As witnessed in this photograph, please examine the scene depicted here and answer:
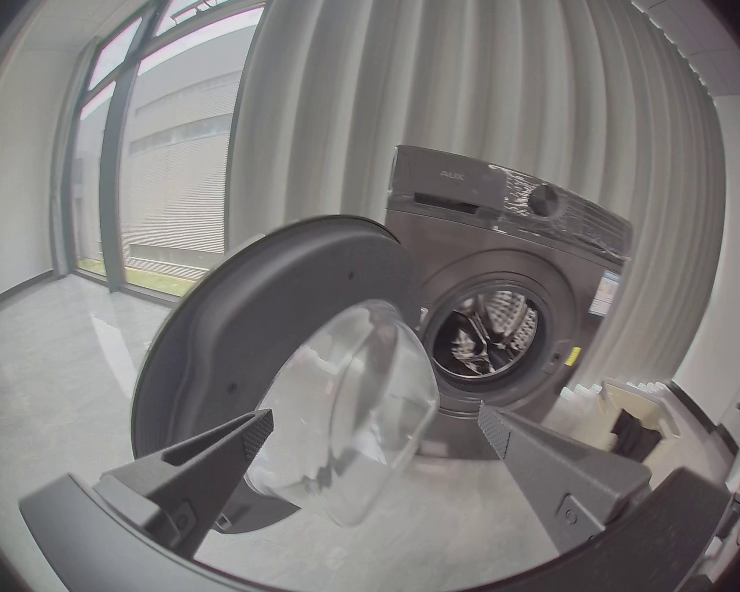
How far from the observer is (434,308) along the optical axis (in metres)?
0.459

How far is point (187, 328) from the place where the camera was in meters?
0.104

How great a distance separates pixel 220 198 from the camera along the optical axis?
2.922 feet

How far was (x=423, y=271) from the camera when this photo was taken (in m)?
0.431

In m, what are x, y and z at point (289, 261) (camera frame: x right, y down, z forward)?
(-0.055, -0.024, 0.147)

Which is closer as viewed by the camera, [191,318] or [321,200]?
[191,318]

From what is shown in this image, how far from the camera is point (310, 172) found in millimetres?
750

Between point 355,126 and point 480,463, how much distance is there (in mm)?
1252

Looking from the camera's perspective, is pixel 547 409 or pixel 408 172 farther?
pixel 547 409

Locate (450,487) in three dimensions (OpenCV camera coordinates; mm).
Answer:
(252, 595, 533)

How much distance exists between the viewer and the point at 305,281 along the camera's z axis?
15.9 cm

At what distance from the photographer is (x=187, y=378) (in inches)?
4.27

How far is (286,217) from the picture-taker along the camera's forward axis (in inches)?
31.44

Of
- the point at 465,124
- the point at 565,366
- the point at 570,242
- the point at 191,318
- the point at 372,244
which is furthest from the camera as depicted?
the point at 465,124

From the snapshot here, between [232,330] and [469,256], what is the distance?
0.410 metres

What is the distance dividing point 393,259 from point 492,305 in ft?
2.027

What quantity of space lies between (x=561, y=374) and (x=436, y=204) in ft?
1.781
